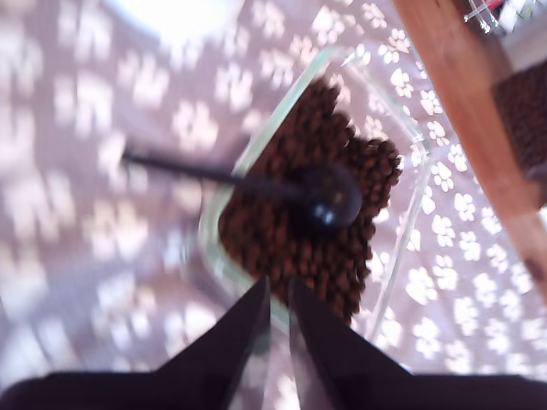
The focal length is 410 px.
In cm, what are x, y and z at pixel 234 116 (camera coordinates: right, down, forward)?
(-2.8, -6.3, 29.6)

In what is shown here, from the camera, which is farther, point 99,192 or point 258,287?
point 99,192

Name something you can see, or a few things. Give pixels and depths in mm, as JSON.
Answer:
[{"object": "spoon", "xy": [327, 201], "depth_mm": 243}]

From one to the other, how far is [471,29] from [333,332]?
0.60 meters

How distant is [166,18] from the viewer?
0.907ft

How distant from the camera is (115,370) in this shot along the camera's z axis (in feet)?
0.69

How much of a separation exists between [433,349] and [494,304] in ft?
0.35

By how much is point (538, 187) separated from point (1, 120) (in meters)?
0.58

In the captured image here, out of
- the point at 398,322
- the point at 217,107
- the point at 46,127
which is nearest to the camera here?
the point at 46,127

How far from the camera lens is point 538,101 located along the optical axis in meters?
0.51

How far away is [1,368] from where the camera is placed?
0.611ft

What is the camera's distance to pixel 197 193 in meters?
0.26

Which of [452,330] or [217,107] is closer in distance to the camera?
[217,107]

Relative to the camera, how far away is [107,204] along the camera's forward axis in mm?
232

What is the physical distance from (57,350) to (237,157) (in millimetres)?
156

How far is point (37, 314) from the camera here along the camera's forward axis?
0.20 m

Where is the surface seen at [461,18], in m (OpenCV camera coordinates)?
(0.253, -0.251, 0.560)

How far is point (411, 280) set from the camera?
1.154ft
